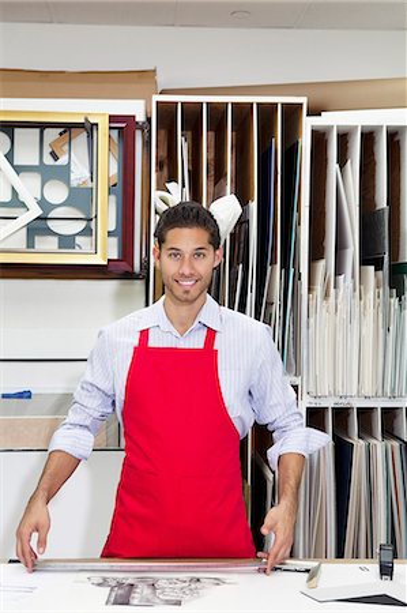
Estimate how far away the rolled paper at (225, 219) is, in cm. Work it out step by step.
Opposite edges: (213, 202), (226, 238)
Physical size ≈ 11.1 cm
Apparent size = √((226 − 213)² + (238 − 202)²) = 38 px
Focal length ≈ 820 px
Distance = focal length × physical size / apparent size = 820 × 11.1 / 38 = 239.5 cm
